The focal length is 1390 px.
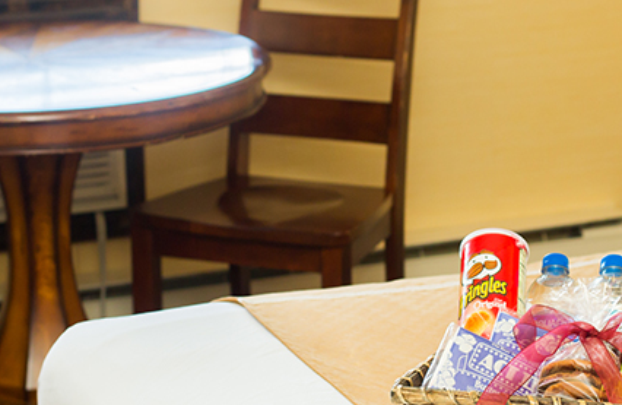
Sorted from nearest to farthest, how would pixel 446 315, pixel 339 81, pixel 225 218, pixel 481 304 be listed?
pixel 481 304
pixel 446 315
pixel 225 218
pixel 339 81

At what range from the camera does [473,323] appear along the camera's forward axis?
55.6 inches

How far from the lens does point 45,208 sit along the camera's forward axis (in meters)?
2.76

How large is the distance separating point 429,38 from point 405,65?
22.0 inches

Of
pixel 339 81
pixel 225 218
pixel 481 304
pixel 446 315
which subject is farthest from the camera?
pixel 339 81

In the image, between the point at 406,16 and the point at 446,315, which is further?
the point at 406,16

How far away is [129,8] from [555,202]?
132 cm

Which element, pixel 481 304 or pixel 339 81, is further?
pixel 339 81

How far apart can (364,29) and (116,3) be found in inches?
24.1

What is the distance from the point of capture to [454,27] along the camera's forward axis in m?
3.63

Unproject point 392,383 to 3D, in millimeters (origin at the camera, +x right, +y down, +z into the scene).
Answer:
(97, 217, 1656)

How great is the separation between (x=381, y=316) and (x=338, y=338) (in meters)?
0.09

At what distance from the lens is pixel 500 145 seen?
3755mm

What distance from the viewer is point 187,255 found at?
2.96 metres

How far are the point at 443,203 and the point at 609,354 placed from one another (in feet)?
7.79

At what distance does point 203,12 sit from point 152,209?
0.64 m

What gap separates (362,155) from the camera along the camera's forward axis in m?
3.61

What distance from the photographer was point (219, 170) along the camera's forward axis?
351cm

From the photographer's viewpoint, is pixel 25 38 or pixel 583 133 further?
pixel 583 133

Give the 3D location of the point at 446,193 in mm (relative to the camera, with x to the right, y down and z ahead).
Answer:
(364, -23, 3726)

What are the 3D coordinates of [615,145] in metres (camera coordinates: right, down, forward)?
(0.85, -0.16, 3.87)

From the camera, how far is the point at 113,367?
1.76 metres

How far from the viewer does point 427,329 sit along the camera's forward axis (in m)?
1.82
